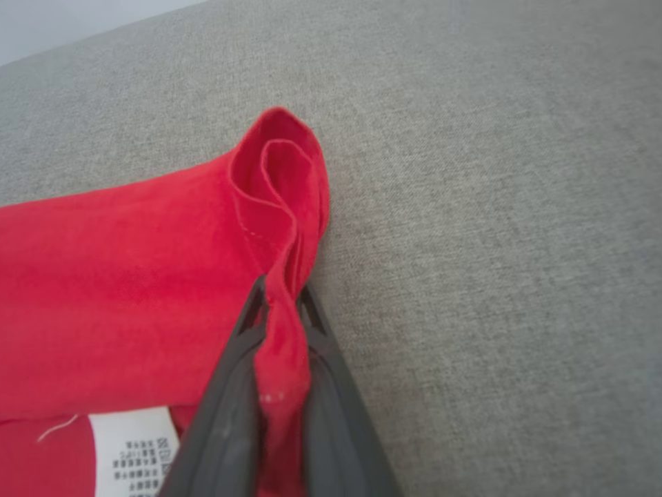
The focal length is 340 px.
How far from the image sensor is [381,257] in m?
0.112

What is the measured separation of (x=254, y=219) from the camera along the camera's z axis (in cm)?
10.9

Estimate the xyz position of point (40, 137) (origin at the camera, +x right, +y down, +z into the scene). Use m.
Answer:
(-0.152, -0.058, 0.159)

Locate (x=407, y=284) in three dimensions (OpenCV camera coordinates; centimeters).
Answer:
(2.3, 1.1, 10.7)

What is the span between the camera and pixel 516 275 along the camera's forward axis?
0.350 ft

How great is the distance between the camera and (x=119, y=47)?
20.9 cm

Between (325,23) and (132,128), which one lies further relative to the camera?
(325,23)

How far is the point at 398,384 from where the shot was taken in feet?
0.308

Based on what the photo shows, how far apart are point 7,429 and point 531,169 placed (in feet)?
0.624

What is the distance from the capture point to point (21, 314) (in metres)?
0.102

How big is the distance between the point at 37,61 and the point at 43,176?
0.154m

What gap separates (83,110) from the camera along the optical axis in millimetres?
168

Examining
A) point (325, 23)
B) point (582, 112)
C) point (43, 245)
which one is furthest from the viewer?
point (325, 23)

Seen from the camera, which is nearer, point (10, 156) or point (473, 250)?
point (473, 250)

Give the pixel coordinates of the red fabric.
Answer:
(283, 346)

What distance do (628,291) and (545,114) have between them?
7.4cm

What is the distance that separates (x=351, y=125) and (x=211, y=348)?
10.3 centimetres

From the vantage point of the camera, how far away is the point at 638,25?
17.1cm
